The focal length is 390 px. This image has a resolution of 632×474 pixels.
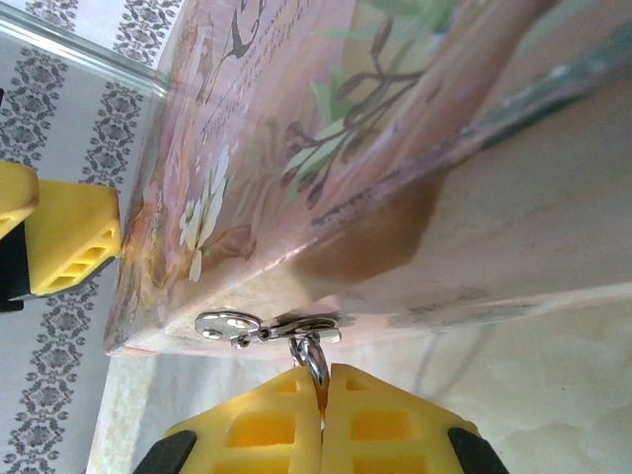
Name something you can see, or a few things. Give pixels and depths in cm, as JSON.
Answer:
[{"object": "padlock", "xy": [314, 361], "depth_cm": 9.1}]

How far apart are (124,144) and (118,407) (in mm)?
490

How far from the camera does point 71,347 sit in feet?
2.138

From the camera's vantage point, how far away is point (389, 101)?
44 millimetres

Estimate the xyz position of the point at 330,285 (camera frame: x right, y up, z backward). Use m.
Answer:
(0.003, -0.008, -0.073)

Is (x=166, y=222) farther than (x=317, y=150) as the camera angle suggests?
Yes

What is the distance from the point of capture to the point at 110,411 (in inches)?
20.99

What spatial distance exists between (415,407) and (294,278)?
0.106 ft

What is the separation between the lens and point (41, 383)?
62.1 cm

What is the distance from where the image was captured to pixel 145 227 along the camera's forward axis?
5.96 inches

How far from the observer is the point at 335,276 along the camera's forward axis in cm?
6.7

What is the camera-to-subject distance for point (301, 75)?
64mm

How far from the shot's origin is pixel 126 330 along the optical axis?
0.140 meters

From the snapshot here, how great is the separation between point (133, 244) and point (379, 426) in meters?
0.133

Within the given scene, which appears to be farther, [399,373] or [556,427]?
[399,373]

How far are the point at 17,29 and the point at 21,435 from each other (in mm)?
670

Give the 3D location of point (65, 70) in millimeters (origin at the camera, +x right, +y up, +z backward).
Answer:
(-461, 314, -707)

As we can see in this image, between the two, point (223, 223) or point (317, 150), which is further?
point (223, 223)
